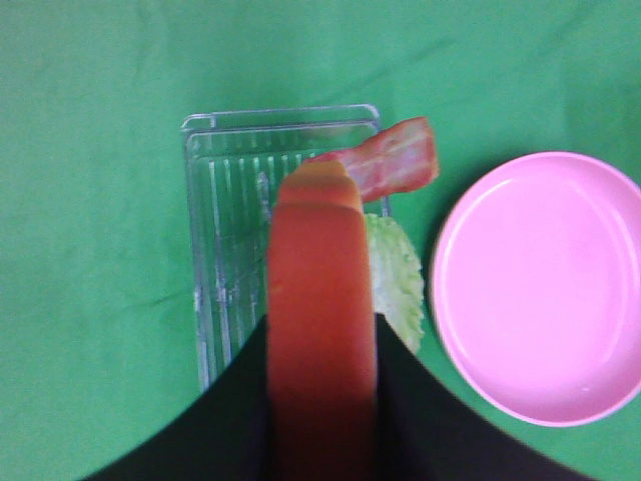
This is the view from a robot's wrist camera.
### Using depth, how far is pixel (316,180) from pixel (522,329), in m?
0.344 metres

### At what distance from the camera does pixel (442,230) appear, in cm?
36.8 centimetres

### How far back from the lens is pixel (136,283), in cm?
34.3 centimetres

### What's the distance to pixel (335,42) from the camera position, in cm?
39.0 centimetres

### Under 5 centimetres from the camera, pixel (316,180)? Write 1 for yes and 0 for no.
0

